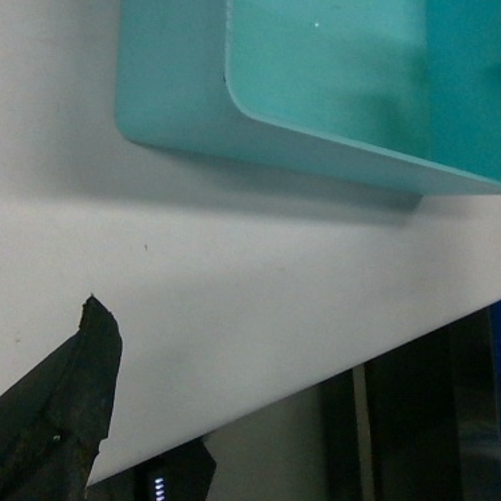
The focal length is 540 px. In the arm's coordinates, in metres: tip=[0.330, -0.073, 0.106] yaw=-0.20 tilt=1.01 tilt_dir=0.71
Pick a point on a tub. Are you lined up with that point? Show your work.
Tub: at (344, 26)
Going straight down, the gripper lands at: (30, 330)
Error right in the image ≈ 0.200 m
Error up in the image ≈ 0.212 m
Image right, in the arm's axes = (cos(yaw), sin(yaw)) = (cos(-0.20), sin(-0.20)) = (0.980, -0.199)
Image up, in the arm's axes = (-sin(yaw), cos(yaw)) = (0.199, 0.980)
Move = error right × image right + error up × image up = 0.200 × (0.980, -0.199) + 0.212 × (0.199, 0.980) = (0.238, 0.168) m
Goal = tip + move = (0.330, -0.073) + (0.238, 0.168) = (0.568, 0.095) m
Distance to move = √(0.238² + 0.168²) = 0.291 m
Lined up (within 0.02 m)? 0.291 ≥ 0.02, so no
